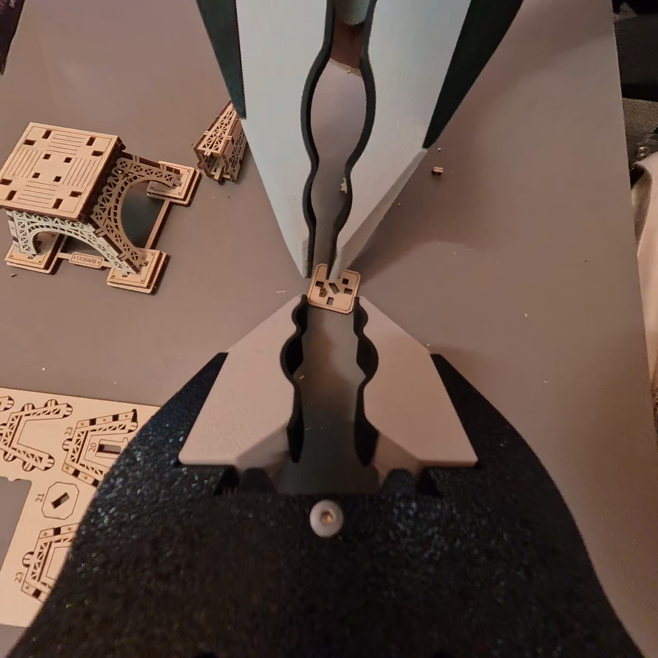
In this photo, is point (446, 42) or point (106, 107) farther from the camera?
point (106, 107)

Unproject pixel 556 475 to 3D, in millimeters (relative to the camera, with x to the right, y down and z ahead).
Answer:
(110, 70, 133)

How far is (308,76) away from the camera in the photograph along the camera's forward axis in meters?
0.084

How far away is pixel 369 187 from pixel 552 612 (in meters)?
0.113

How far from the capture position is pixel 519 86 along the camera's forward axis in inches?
7.70

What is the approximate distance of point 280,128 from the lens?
0.303ft

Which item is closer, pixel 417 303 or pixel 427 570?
pixel 427 570

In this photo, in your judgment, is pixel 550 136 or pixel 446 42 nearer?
pixel 446 42

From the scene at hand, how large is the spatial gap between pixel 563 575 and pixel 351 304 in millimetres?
122

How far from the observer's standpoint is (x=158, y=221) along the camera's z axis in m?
0.162

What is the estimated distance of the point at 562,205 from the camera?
17.2 cm

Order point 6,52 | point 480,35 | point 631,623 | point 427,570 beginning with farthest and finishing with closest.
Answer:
point 6,52
point 631,623
point 480,35
point 427,570

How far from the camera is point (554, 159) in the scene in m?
0.180

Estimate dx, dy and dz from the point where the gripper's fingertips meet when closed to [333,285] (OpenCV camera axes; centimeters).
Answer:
(0.3, -1.0, 0.2)

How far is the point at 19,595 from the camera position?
0.381 feet

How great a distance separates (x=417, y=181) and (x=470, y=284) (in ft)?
0.243

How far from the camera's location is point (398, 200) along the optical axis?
17.1 centimetres

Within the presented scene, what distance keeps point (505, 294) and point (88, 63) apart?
0.320m

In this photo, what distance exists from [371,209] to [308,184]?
2.5cm

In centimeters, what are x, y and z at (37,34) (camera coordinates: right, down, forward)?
(-21.2, -21.4, 20.1)

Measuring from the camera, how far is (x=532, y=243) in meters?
0.165

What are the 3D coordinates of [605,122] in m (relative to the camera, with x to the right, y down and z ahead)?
(0.189, -0.141, 0.188)

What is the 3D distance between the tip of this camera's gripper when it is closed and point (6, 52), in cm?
29.4

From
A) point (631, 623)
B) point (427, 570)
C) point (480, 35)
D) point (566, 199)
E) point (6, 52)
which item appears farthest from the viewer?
point (6, 52)

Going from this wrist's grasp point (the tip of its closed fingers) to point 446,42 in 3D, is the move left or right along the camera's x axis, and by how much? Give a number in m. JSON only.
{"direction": "right", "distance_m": 0.033}

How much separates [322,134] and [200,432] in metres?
0.194

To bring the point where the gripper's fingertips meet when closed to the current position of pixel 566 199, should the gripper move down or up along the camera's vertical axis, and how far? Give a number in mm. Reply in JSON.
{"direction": "up", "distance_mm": 66}
